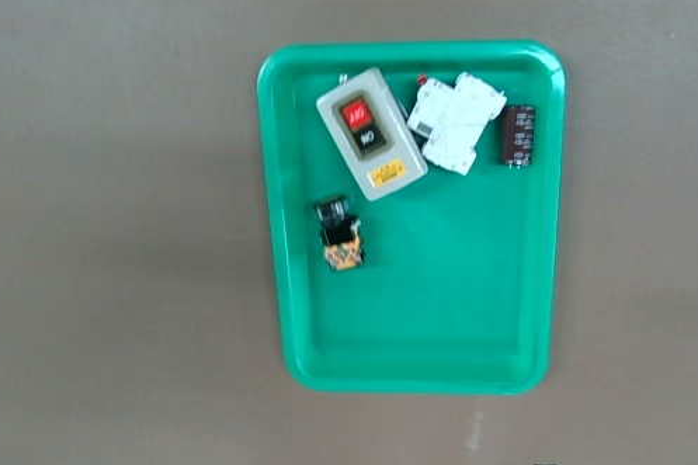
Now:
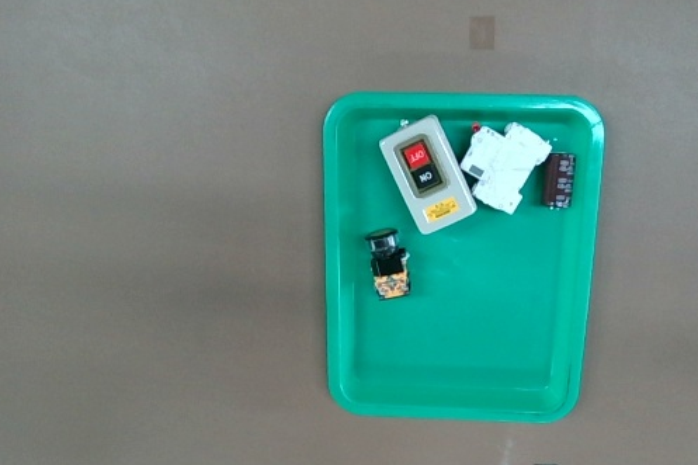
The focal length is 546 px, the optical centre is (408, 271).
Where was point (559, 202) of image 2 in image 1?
[518, 160]
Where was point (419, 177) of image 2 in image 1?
[360, 138]
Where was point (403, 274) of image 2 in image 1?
[354, 243]
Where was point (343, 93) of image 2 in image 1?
[278, 47]
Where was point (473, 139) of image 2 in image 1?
[420, 93]
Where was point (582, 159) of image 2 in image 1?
[541, 111]
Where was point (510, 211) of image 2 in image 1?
[464, 171]
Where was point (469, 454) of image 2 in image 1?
[438, 426]
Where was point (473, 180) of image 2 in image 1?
[422, 139]
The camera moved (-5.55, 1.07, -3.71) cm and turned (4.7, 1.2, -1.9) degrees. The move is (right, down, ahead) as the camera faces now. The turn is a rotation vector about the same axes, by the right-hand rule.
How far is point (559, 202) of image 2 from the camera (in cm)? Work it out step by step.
In image 1: (518, 160)
Lens distortion: small
Corrected for the turn = (518, 160) rotated by (-4.7, -1.2, 1.9) degrees = (508, 210)
Parallax in x = 508 - 559 = -51 px
Pixels from centre = 508 - 408 = 100 px
Depth = (focal length · move right - pixels from centre · move ahead) / parallax = (546 · (-5.55) - 100 · (-3.71)) / (-51) = (-3030.3 - (-371)) / (-51) = -2659.3 / (-51) = 52.1 cm
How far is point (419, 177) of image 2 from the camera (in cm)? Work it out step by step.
In image 1: (360, 138)
Lens distortion: small
Corrected for the turn = (360, 138) rotated by (-4.7, -1.2, 1.9) degrees = (353, 183)
Parallax in x = 353 - 419 = -66 px
Pixels from centre = 353 - 408 = -55 px
Depth = (focal length · move right - pixels from centre · move ahead) / parallax = (546 · (-5.55) - (-55) · (-3.71)) / (-66) = (-3030.3 - 204.05) / (-66) = -3234.35 / (-66) = 49.0 cm
